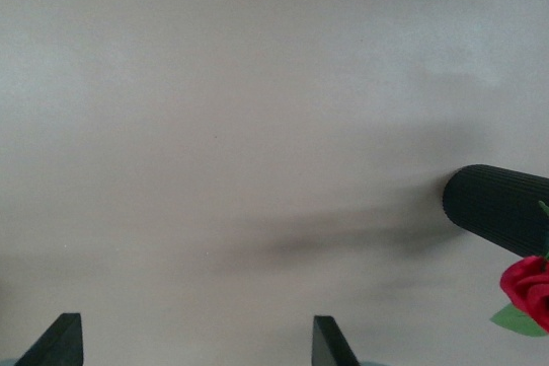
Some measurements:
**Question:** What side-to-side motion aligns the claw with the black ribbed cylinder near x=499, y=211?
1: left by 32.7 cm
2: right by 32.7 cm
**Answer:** 2

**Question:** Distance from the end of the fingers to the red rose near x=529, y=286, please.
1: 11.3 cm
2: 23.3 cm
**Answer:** 2

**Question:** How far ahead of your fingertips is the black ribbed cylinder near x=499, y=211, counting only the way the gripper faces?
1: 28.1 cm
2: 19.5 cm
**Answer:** 1

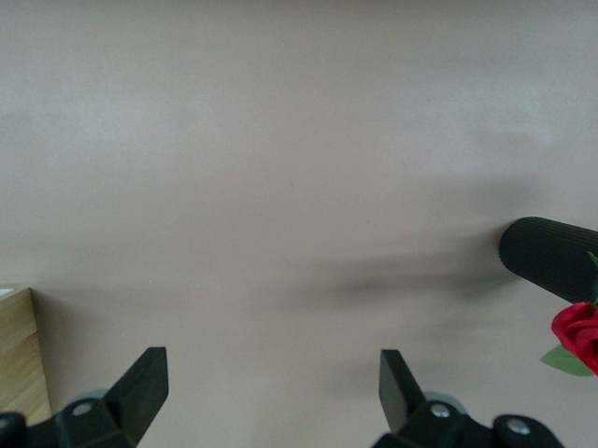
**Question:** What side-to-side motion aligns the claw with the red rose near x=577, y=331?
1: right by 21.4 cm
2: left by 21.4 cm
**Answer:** 1

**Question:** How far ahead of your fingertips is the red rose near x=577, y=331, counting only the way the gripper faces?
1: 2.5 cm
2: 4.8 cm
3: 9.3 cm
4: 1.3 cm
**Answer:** 3

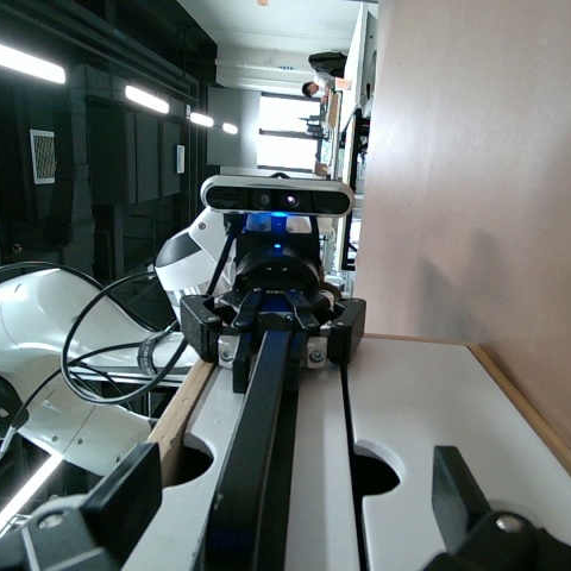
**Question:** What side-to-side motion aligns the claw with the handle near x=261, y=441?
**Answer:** left by 1.3 cm

